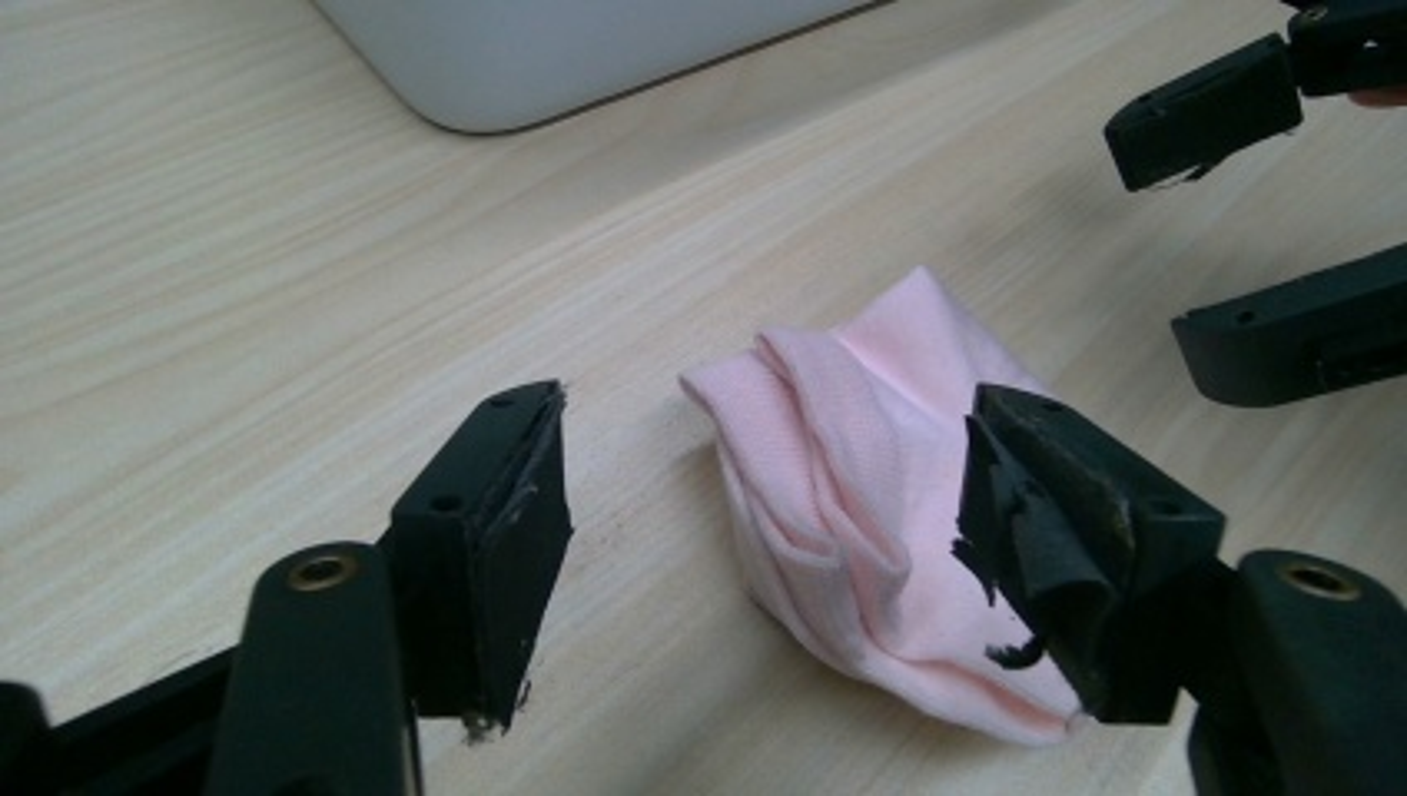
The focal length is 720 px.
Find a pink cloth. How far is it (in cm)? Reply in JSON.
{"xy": [837, 406], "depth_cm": 14.3}
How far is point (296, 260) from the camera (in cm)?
19.1
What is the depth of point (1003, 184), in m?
0.241
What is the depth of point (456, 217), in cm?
20.6
